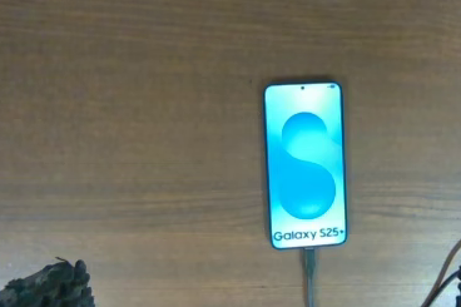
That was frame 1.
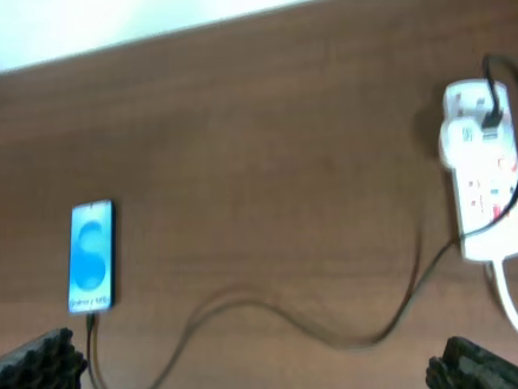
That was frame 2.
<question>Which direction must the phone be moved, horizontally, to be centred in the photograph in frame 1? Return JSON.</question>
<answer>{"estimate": "left"}</answer>
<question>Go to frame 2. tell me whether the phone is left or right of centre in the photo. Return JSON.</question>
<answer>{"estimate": "left"}</answer>
